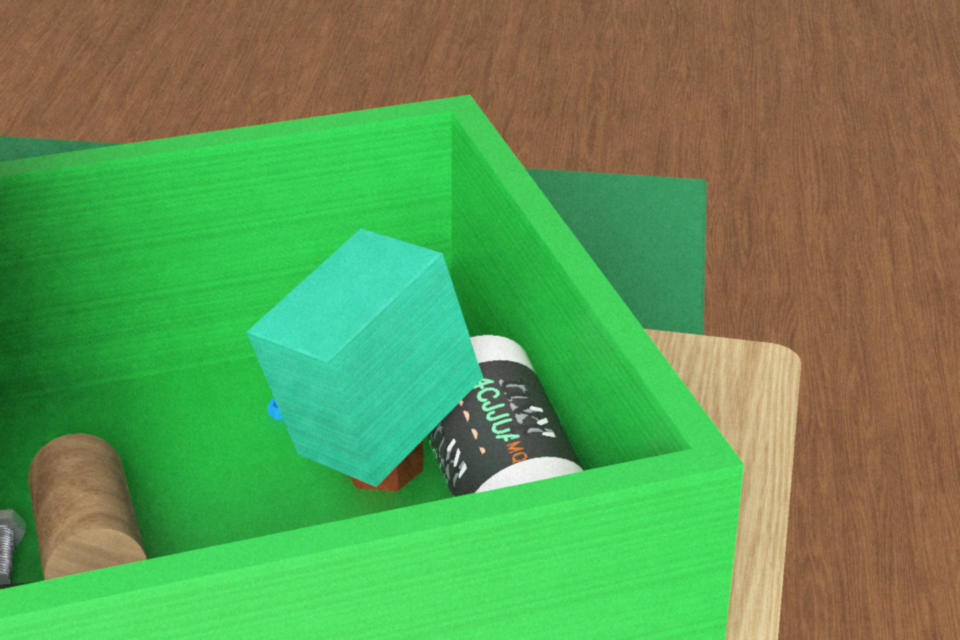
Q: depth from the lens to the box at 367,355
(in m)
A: I'd estimate 0.694 m.
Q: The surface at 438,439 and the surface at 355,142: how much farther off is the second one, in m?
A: Around 0.117 m, I think.
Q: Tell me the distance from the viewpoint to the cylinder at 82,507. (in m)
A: I'd estimate 0.730 m.
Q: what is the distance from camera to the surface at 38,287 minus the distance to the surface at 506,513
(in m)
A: Just about 0.225 m.
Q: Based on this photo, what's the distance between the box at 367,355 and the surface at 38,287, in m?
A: roughly 0.229 m
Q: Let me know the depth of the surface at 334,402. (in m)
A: About 0.695 m.
